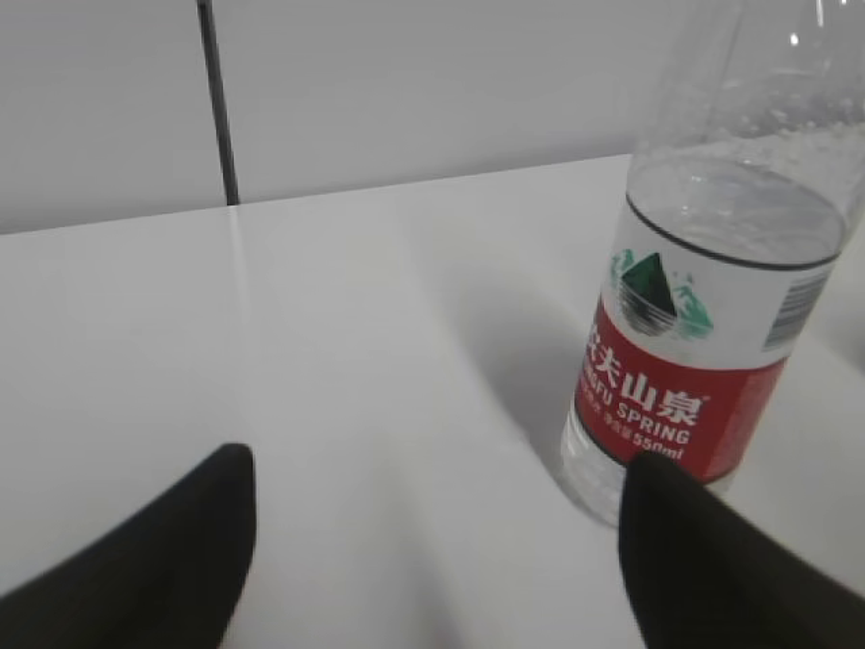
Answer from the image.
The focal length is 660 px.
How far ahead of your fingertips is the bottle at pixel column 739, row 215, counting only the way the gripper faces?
64 millimeters
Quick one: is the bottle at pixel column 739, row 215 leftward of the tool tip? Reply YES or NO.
NO
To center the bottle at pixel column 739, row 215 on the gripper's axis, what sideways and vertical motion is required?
75 millimeters right, 33 millimeters up
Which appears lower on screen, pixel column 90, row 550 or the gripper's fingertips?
pixel column 90, row 550
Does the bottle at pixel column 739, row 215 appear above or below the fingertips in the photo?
above
